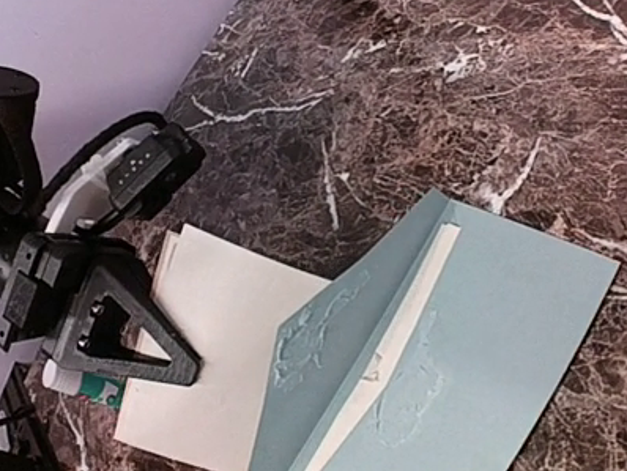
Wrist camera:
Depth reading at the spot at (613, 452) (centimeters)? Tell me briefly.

The camera sees the spot at (613, 452) at a depth of 19.3cm.

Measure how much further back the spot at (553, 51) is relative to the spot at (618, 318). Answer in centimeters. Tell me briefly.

With the spot at (618, 318) set to zero depth, the spot at (553, 51) sits at 8.7cm.

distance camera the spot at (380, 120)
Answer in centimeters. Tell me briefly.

From the lens, the spot at (380, 120) is about 37.6cm away.

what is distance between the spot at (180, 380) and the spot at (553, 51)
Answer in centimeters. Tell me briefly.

Straight-line distance, the spot at (180, 380) to the spot at (553, 51): 29.4cm.

